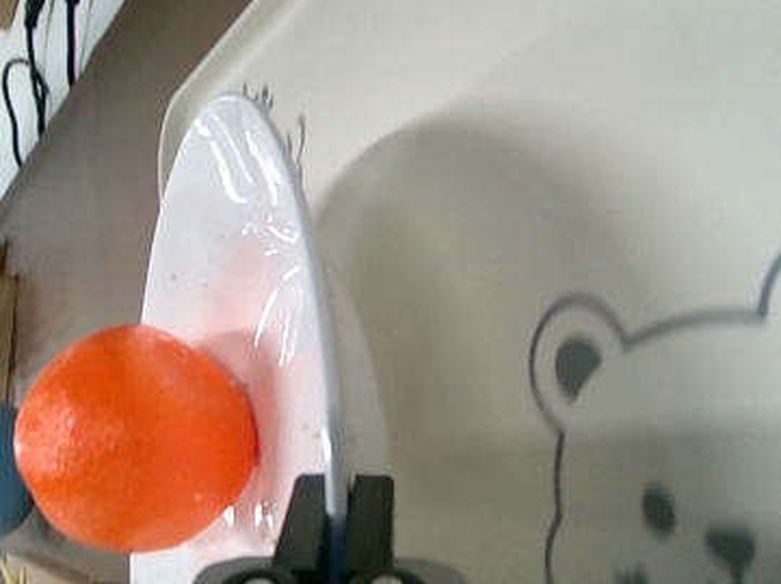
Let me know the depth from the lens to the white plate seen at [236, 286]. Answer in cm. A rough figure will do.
roughly 26 cm
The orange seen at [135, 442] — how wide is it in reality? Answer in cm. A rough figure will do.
roughly 6 cm
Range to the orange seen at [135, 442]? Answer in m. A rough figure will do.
roughly 0.24 m
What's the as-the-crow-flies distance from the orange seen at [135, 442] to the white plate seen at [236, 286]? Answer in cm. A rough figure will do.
roughly 6 cm
